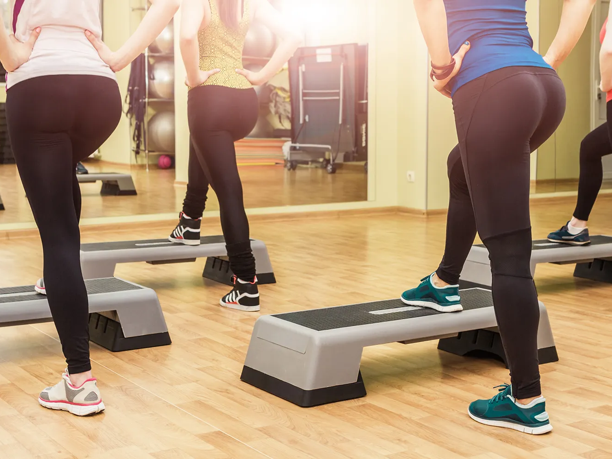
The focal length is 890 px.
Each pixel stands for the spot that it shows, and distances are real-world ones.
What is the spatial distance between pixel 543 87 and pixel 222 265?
2.54 meters

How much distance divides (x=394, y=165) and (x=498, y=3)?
535cm

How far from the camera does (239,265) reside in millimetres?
3628

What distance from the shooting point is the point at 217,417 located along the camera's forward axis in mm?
2373

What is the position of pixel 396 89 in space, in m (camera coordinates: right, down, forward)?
(0.74, -1.14, 7.29)

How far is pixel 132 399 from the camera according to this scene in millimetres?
2526

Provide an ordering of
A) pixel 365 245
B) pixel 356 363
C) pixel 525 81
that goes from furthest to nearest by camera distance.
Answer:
pixel 365 245, pixel 356 363, pixel 525 81

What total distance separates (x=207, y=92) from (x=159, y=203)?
10.4 ft

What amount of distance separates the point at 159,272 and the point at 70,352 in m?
2.36

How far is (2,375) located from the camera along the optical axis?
276 cm

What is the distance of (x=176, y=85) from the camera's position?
663 cm

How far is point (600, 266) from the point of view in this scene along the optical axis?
4.38 m

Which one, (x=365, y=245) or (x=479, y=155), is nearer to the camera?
(x=479, y=155)

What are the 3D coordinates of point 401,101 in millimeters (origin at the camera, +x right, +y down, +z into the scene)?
(776, -1042, 7263)

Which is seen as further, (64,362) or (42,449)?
(64,362)

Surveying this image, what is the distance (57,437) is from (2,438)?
14 centimetres

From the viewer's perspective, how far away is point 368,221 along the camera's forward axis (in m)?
6.97

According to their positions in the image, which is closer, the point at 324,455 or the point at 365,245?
the point at 324,455

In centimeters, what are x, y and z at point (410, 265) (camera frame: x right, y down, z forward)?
(56, 19, 484)

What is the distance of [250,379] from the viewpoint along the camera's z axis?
2682 millimetres

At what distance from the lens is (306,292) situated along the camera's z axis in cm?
409

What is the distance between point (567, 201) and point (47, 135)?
6504 mm

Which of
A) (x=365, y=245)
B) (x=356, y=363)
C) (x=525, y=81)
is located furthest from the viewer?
(x=365, y=245)
